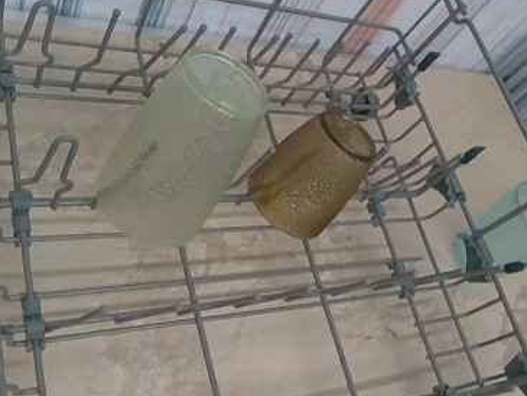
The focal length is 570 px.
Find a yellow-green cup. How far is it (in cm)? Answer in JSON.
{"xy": [181, 148], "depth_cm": 31.8}
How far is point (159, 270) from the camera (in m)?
0.434
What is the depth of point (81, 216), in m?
0.425
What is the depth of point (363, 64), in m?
0.677
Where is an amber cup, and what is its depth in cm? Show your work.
Location: (315, 174)
Endpoints: (268, 221), (360, 125)
Span in the image = sqrt((360 - 268)^2 + (221 - 125)^2) = 133 px
Actual span: about 9.8 cm
Distance from the camera = focal length * actual span / span in the image = 570 * 9.8 / 133 = 42.0 cm
